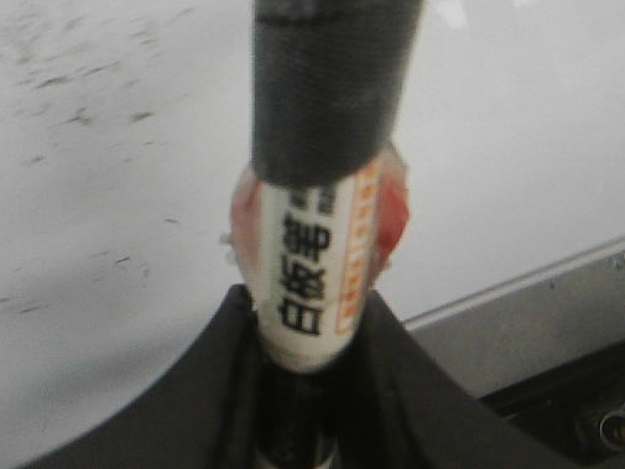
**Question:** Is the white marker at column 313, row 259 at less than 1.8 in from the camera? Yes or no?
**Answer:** no

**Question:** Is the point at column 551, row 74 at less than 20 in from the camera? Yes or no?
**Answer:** yes

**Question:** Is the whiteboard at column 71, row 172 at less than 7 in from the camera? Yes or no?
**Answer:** no

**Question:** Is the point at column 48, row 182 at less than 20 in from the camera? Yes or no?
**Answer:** yes

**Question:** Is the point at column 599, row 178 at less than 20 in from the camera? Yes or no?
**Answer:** yes

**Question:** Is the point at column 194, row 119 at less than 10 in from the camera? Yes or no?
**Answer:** yes

